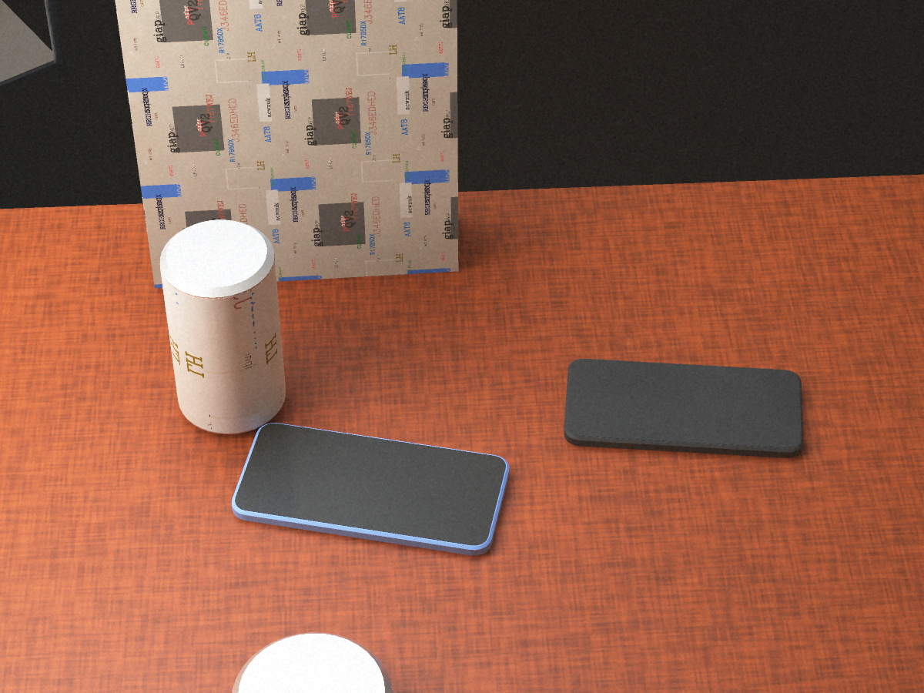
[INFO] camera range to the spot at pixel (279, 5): 1.3m
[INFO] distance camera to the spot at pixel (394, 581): 1.3m
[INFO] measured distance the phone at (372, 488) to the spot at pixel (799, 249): 0.4m
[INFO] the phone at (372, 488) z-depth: 1.3m
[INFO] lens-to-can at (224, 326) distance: 1.3m
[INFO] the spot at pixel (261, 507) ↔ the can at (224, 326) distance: 0.1m
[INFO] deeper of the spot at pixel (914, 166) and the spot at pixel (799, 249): the spot at pixel (914, 166)
